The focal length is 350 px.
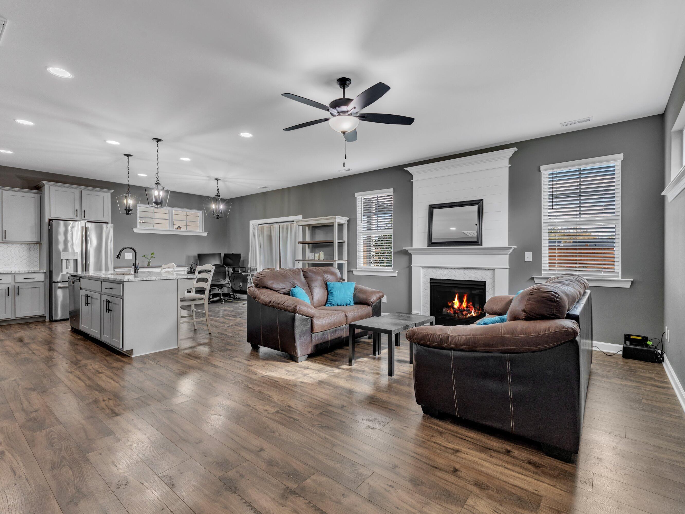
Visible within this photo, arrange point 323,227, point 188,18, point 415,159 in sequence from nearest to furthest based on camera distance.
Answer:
1. point 188,18
2. point 415,159
3. point 323,227

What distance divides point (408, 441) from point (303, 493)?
0.75 m

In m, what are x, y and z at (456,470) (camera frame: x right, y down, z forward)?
(0.59, 1.11, 1.84)

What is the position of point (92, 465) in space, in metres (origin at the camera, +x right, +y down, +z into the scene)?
(-1.33, 1.11, 1.82)

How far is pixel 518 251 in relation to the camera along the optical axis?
4.85 meters

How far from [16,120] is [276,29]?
142 inches

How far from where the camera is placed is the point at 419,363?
7.79 feet

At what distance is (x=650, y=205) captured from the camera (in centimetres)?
400

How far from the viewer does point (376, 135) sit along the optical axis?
4.57 metres

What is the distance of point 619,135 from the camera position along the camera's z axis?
164 inches

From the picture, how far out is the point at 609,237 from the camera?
4271mm

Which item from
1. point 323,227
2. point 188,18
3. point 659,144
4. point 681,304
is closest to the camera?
point 188,18

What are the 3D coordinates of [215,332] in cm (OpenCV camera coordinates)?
(-187, 111, 509)

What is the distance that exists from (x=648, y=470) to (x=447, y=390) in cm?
104

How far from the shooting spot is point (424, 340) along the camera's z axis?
7.61ft

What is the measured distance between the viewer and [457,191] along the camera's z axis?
211 inches

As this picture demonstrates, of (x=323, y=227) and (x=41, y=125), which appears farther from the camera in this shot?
(x=323, y=227)

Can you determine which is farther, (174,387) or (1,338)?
(1,338)

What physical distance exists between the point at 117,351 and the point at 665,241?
20.1 ft

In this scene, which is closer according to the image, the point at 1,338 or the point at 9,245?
the point at 1,338

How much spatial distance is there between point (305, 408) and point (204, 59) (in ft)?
9.28

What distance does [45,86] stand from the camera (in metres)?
3.14

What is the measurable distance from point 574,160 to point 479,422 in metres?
3.77
